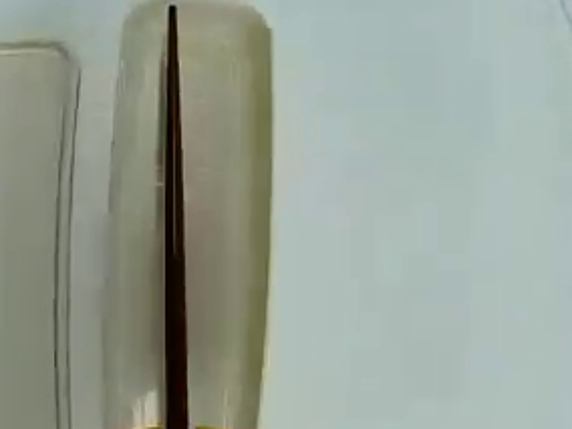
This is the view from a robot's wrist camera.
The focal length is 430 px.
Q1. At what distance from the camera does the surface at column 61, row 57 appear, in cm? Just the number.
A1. 14.0

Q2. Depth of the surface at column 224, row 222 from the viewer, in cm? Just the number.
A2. 14.5

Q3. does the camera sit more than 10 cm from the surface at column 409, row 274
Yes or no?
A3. yes

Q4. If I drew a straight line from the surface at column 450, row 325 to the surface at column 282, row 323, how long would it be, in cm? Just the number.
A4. 8.9

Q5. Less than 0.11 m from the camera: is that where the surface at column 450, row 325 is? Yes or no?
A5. no

